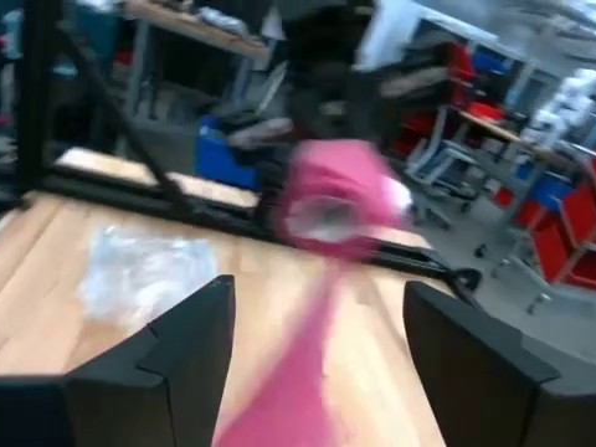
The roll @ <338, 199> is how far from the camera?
It's about 17.4 cm away.
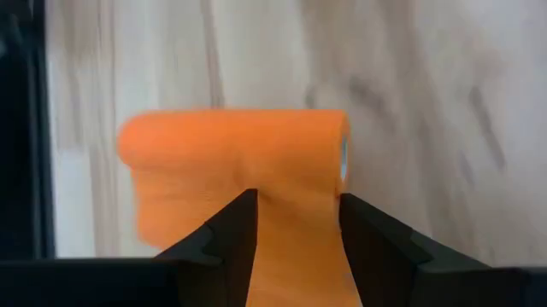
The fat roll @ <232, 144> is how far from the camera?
It's about 11.2 cm away.
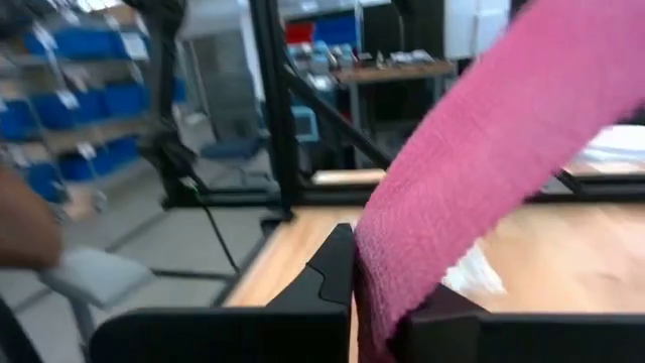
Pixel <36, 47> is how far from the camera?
It's about 252.6 cm away.
